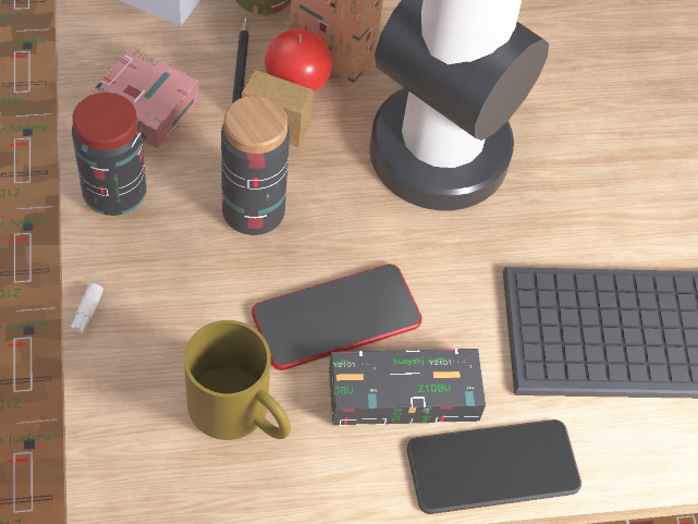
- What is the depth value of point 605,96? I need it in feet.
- about 4.6ft
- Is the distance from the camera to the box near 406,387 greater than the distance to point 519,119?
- no
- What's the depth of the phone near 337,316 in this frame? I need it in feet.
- about 4.0ft
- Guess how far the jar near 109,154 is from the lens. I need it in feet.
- about 3.9ft
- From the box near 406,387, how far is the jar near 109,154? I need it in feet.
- about 1.1ft
